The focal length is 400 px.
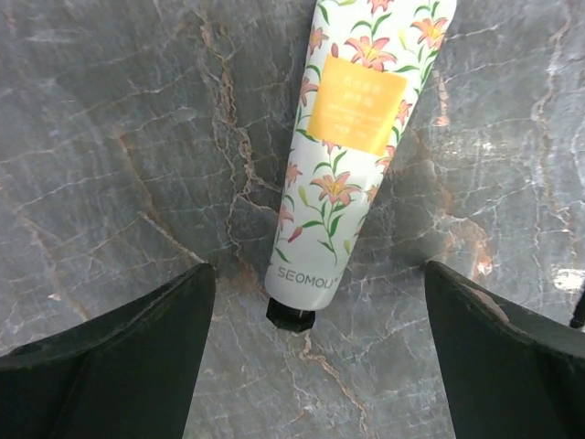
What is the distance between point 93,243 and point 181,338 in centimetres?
6.3

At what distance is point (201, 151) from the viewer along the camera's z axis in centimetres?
13.3

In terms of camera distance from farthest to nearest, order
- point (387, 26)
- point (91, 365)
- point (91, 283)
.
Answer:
point (91, 283)
point (387, 26)
point (91, 365)

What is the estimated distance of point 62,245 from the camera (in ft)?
0.502

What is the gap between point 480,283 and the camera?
0.150 meters

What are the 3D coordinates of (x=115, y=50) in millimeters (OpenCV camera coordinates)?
(-52, -50, 120)

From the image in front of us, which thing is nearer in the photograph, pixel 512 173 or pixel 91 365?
pixel 91 365

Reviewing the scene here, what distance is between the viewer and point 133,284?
16.0 centimetres

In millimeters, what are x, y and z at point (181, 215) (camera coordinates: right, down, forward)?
(-39, -1, 144)

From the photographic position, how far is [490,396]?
0.088 m

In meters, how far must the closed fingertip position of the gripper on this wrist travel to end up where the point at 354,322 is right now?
0.031

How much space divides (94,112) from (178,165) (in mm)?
30

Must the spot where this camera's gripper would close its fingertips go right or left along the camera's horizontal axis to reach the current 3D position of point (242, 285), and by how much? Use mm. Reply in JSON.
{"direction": "left", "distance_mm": 29}

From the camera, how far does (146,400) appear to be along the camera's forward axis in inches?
3.61

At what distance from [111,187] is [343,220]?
81 mm

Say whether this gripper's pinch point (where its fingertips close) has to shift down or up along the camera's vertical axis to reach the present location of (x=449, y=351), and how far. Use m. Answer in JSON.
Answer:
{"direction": "down", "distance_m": 0.021}

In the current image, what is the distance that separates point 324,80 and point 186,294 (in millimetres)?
73

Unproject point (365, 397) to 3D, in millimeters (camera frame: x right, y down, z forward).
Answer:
(34, 84, 183)

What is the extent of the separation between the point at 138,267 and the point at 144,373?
0.235 ft

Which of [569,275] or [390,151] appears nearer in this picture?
[390,151]

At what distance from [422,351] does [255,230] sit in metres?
0.091

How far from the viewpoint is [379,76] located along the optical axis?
0.362 feet

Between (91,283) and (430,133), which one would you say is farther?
(91,283)

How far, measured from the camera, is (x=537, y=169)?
128mm

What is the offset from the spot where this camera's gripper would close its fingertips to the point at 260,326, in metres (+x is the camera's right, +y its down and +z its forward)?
(-0.023, 0.026, 0.017)

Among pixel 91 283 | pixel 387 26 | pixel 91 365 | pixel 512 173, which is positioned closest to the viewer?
pixel 91 365

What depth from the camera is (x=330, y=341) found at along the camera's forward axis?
0.168 meters
